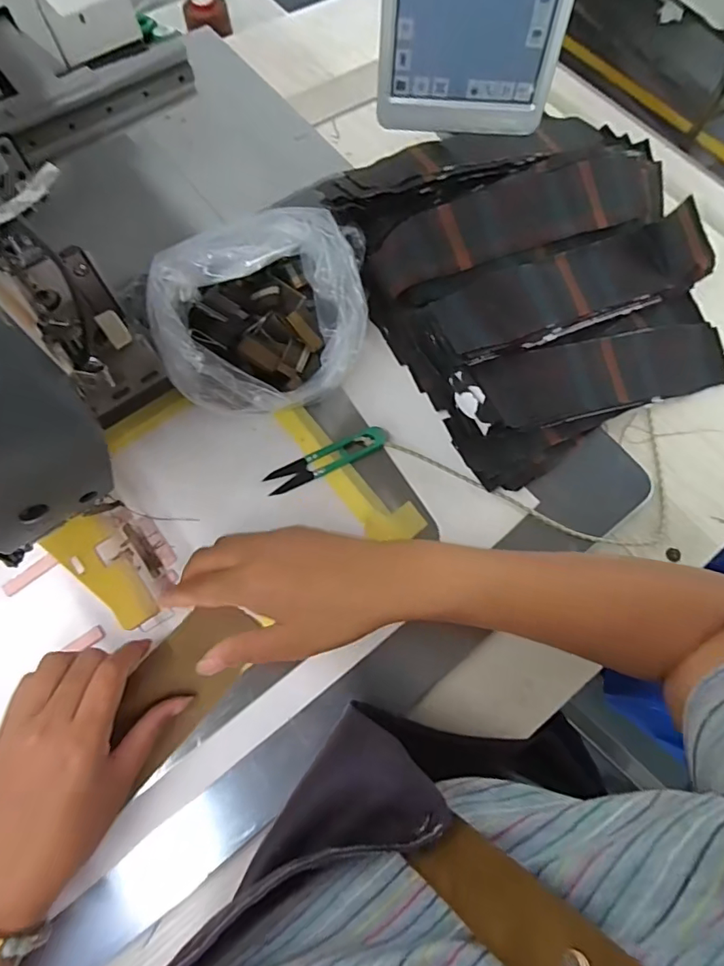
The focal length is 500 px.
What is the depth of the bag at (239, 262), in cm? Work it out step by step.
Edges: (146, 309), (367, 309)
Real size: about 18.1 cm
Size in pixels = 367 - 146 = 221 px
Distance from the camera = focal length * real size / size in pixels = 500 * 18.1 / 221 = 41.0 cm
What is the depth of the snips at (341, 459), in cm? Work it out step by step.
Edges: (264, 482), (383, 429)
Real size: about 10.7 cm
Size in pixels = sqrt((383 - 264)^2 + (482 - 429)^2) = 130 px
Distance from the camera = focal length * real size / size in pixels = 500 * 10.7 / 130 = 41.2 cm
